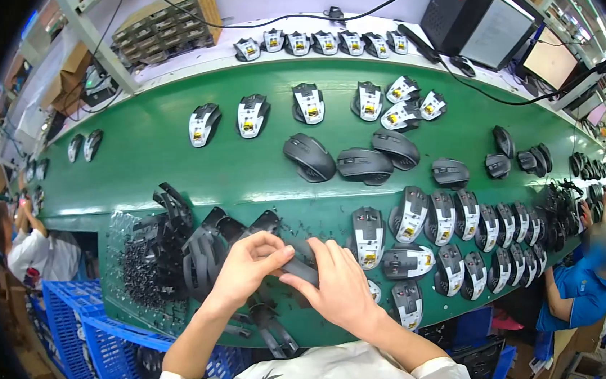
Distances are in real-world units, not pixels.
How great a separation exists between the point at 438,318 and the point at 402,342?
203 millimetres

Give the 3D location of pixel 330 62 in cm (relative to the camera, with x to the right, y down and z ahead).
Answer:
(7.2, -37.0, 56.5)

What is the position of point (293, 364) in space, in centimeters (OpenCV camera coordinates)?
(-2.2, 27.9, 27.4)

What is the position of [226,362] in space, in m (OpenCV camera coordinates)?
(-0.214, 0.453, 0.428)

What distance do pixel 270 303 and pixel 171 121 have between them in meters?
0.579

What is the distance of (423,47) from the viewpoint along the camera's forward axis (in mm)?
523

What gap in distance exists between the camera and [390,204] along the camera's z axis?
1.440 ft

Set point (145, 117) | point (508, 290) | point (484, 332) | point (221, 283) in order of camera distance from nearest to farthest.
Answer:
1. point (221, 283)
2. point (508, 290)
3. point (145, 117)
4. point (484, 332)

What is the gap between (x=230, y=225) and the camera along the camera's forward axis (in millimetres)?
395

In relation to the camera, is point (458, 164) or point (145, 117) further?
point (145, 117)

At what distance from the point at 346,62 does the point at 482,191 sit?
522 mm

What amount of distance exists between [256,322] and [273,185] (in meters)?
0.280

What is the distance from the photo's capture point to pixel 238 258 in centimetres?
27.5

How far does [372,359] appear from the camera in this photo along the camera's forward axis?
10.43 inches

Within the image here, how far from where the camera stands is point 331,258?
0.275m

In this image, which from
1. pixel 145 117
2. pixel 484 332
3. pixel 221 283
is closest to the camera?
pixel 221 283

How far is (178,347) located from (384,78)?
76.5 cm

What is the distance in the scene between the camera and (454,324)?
846mm

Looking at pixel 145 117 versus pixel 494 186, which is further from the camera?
pixel 145 117

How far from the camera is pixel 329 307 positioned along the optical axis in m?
0.250

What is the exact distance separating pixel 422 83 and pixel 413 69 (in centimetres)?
5.4

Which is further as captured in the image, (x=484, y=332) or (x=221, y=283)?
(x=484, y=332)

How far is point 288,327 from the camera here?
363 mm
